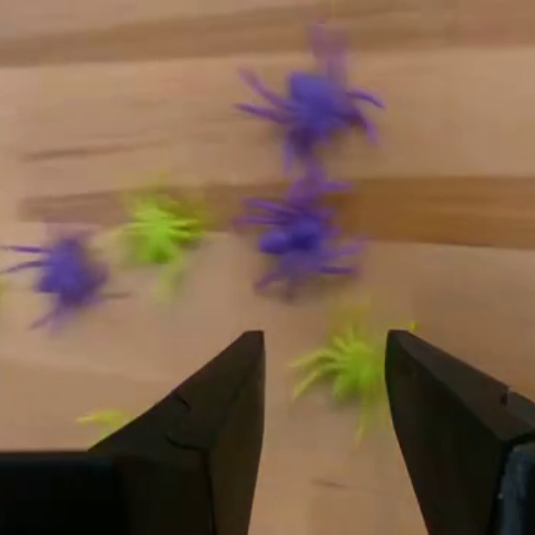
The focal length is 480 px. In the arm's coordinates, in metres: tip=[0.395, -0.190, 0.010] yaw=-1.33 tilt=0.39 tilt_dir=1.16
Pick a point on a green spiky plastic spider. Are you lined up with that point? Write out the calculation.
Green spiky plastic spider: pixel (348, 361)
Spot straight below the gripper: (345, 334)
Error right in the picture ≈ 0.001 m
Error up in the picture ≈ -0.008 m
Picture right, in the arm's axes = (cos(yaw), sin(yaw)) = (cos(-1.33), sin(-1.33)) = (0.238, -0.971)
Picture up, in the arm's axes = (-sin(yaw), cos(yaw)) = (0.971, 0.238)
Move = error right × picture right + error up × picture up = 0.001 × (0.238, -0.971) + (-0.008) × (0.971, 0.238) = (-0.008, -0.003) m
New position = tip + move = (0.395, -0.190) + (-0.008, -0.003) = (0.387, -0.193) m
Distance to move = √((-0.008)² + (-0.003)²) = 0.009 m
Lined up (within 0.02 m)? 0.009 < 0.02, so yes
